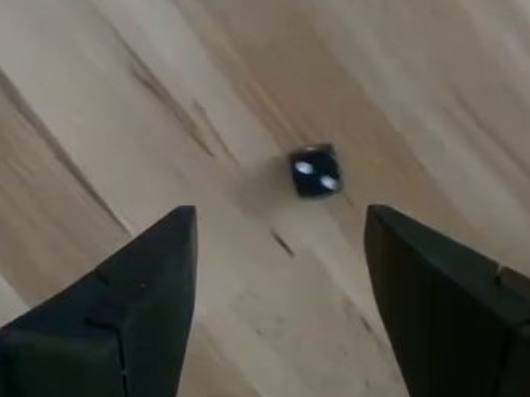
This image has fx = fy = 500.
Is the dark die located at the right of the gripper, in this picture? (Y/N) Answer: Y
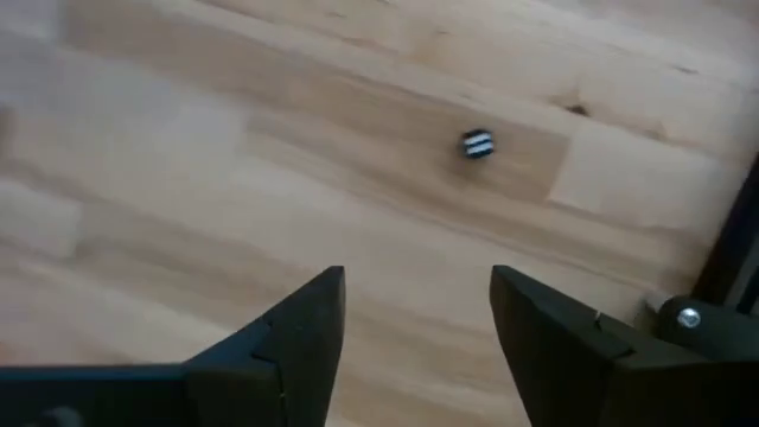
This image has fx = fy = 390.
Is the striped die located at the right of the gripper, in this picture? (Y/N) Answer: Y
